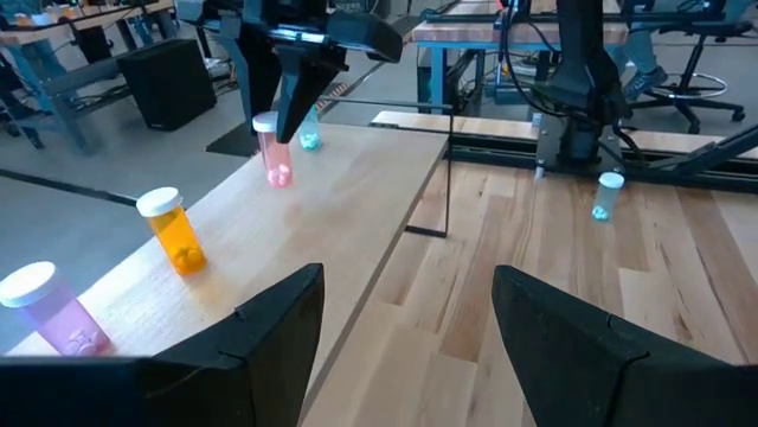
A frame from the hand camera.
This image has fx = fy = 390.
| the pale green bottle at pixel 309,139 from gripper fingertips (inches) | 13.5 |
